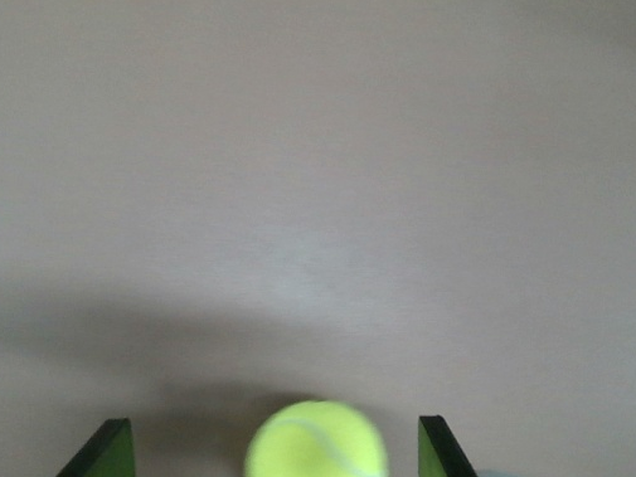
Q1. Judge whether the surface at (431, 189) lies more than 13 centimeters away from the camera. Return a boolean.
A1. True

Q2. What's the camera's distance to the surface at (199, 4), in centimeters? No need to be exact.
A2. About 30 centimeters from the camera.

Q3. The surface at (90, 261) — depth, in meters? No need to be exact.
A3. The surface at (90, 261) sits about 0.27 meters away.

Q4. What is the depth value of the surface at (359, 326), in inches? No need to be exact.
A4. That's 11 inches.

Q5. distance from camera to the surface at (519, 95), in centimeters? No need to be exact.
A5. Around 32 centimeters.

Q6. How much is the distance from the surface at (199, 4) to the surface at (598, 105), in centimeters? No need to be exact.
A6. I get 27 centimeters.

